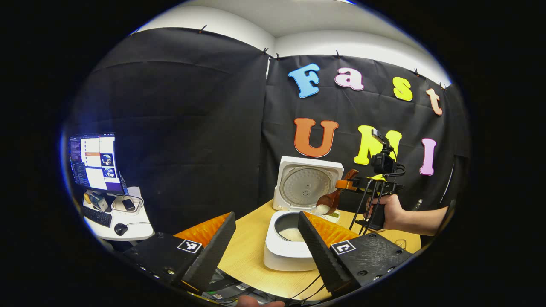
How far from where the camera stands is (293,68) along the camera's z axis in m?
0.884

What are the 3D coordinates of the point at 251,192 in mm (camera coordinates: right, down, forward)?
(-155, 327, 1012)

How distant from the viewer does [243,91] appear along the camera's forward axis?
819mm

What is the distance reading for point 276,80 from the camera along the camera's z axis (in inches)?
37.17

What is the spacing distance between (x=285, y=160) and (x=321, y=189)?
0.182 meters

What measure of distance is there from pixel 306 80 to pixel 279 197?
93.3 centimetres

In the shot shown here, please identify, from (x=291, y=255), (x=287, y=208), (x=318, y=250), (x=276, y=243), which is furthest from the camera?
(x=287, y=208)

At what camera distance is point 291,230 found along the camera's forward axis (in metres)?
0.460

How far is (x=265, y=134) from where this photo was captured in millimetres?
998

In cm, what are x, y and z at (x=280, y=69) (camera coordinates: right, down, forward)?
(6.9, -81.4, 92.7)

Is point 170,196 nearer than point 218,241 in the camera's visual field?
No

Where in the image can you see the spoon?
(330, 201)

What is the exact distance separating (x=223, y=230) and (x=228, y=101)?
83.3cm

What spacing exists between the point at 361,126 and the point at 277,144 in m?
0.612

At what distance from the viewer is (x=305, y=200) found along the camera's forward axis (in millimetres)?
471

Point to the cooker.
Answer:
(286, 251)

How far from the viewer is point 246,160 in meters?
0.935

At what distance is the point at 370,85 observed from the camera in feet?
2.114

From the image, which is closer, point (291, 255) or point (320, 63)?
point (291, 255)
